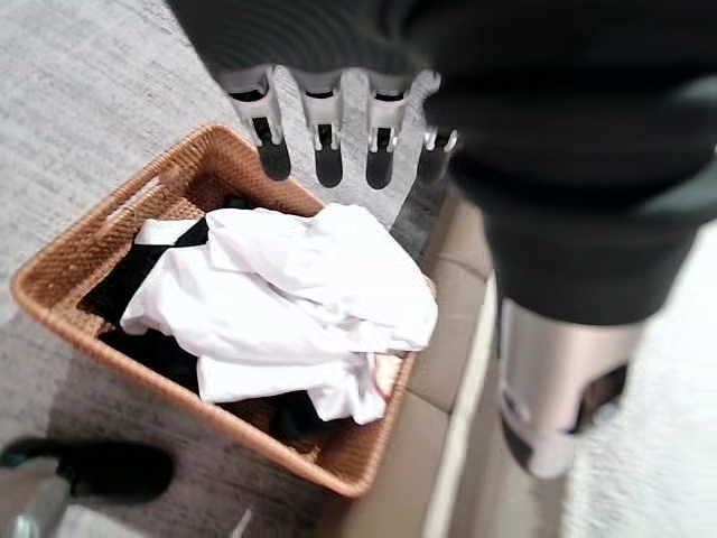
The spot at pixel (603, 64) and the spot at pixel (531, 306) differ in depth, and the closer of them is the spot at pixel (603, 64).
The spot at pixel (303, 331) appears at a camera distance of 41 cm.
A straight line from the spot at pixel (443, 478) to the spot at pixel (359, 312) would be 22 cm long.
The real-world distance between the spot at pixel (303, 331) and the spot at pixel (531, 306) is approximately 34 cm.
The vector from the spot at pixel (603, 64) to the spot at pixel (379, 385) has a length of 44 cm.
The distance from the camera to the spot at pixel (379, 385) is 46 cm.
